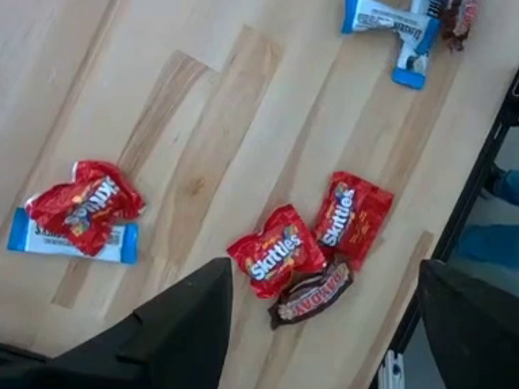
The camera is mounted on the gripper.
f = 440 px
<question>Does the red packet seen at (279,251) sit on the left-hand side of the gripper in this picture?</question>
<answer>Yes</answer>
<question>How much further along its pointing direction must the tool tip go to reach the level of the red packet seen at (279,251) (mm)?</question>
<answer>About 248 mm.</answer>
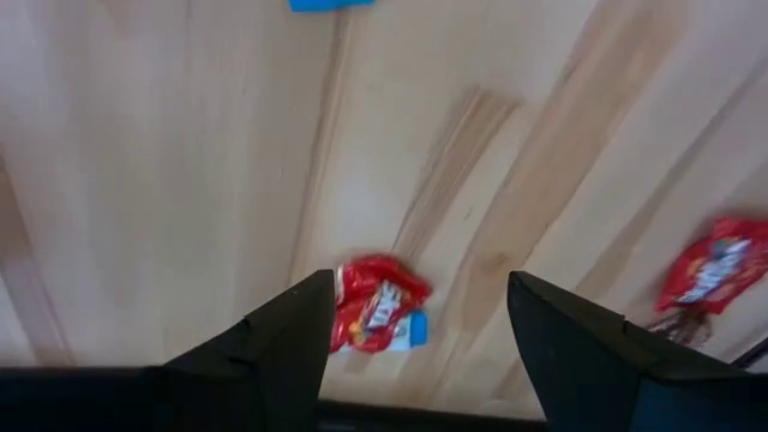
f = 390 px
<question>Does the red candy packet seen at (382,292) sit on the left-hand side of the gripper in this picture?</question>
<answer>Yes</answer>
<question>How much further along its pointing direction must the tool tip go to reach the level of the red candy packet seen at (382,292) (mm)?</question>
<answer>About 102 mm.</answer>
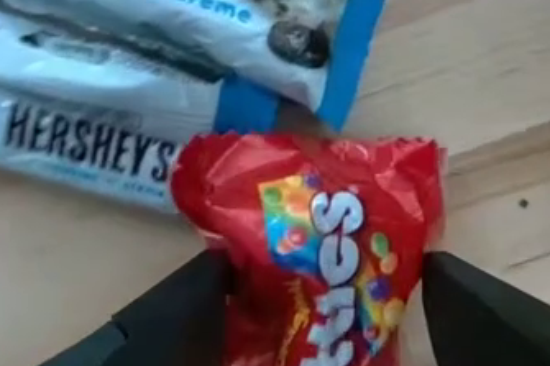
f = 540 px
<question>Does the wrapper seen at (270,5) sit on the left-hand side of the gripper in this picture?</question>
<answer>Yes</answer>
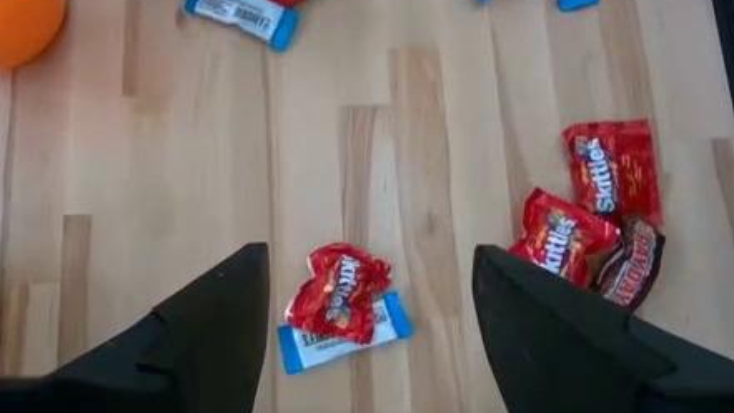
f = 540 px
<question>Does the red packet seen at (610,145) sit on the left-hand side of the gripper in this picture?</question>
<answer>No</answer>
